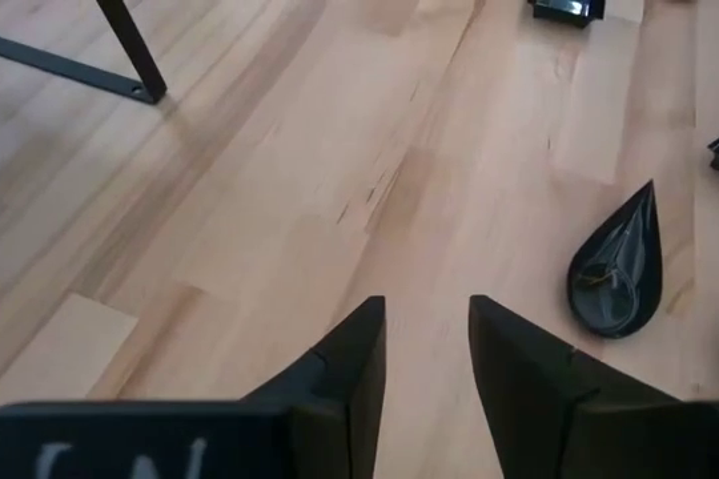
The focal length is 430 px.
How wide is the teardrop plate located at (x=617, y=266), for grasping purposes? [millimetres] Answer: 48
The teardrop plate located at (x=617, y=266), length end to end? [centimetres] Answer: 7.1
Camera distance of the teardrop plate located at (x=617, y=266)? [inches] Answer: 9.2
